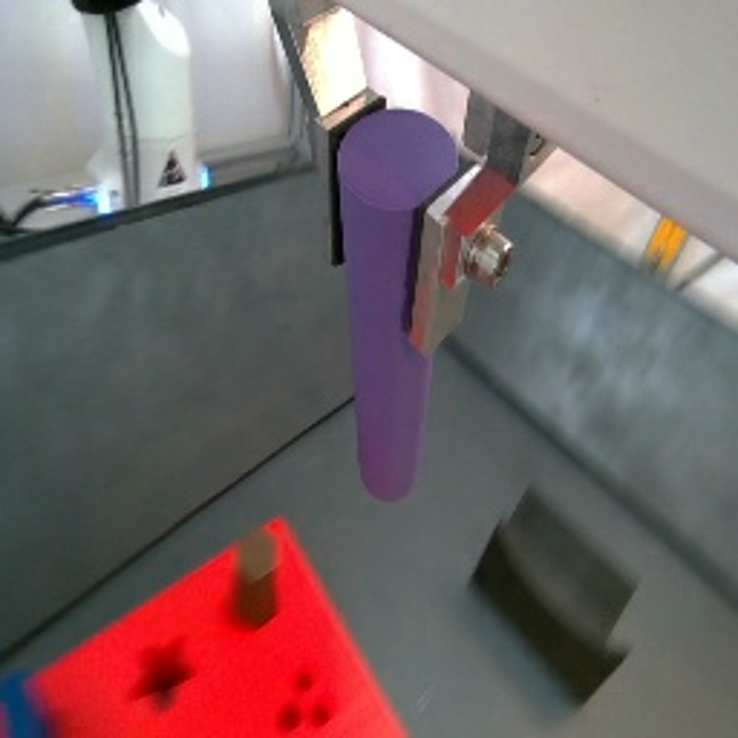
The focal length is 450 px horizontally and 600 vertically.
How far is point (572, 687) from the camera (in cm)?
39.2
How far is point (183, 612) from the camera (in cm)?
32.7
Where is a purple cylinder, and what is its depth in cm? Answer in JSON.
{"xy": [390, 162], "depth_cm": 12.0}
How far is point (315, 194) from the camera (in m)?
0.54
